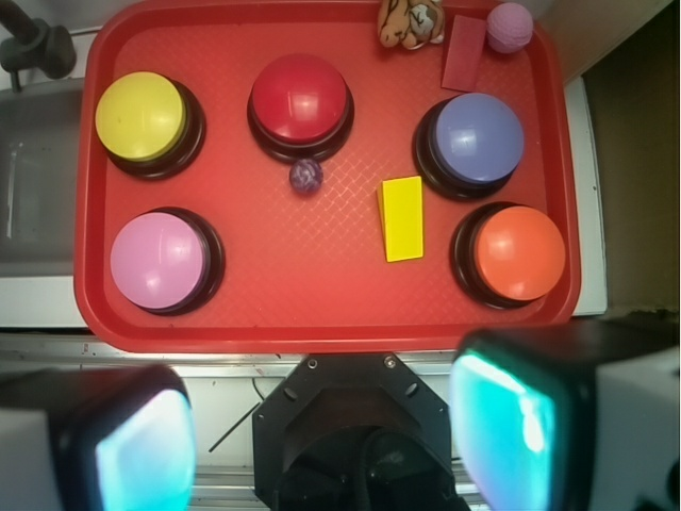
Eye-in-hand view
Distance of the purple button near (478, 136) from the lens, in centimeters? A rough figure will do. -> 25
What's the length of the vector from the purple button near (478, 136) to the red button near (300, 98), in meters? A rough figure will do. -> 0.13
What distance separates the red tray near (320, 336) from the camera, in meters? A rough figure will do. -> 0.27
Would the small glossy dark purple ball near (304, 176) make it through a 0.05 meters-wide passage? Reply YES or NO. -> YES
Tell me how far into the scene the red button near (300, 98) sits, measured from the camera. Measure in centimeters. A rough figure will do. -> 25
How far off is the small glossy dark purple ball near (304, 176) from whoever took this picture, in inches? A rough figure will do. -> 10
